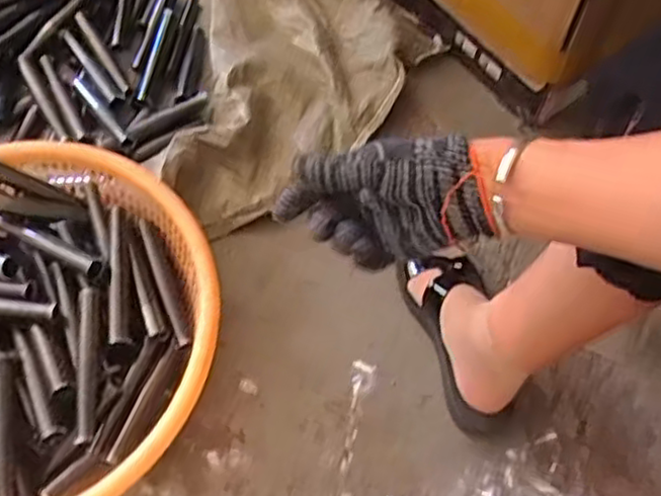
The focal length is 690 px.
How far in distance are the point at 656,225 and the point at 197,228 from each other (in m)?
0.461

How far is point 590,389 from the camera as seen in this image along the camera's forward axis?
0.751 metres

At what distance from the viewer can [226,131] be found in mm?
842

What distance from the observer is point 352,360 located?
78.4 centimetres

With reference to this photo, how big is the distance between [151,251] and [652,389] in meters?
0.556

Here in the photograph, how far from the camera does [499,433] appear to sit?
2.424 feet

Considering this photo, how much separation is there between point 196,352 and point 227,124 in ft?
1.003

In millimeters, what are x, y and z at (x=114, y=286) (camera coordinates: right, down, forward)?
(-223, 40, 713)

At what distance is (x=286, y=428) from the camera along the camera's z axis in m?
0.747

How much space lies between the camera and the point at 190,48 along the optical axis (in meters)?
0.916

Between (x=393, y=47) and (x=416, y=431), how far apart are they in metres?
0.488

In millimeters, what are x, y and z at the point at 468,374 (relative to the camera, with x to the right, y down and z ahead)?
(134, 123, 676)

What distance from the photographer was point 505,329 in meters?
0.605

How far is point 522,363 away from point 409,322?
0.182m

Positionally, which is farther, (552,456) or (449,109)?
(449,109)

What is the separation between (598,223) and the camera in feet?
1.279

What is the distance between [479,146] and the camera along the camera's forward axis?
0.442 meters

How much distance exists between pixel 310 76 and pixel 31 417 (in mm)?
530

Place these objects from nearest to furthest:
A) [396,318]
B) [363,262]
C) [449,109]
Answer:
[363,262] < [396,318] < [449,109]

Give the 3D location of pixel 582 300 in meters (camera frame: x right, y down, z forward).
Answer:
(0.202, 0.042, 0.556)

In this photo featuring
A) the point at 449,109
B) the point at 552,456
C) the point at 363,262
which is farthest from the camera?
the point at 449,109

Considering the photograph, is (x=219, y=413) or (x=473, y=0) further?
(x=473, y=0)

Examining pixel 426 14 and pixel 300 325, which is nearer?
pixel 300 325
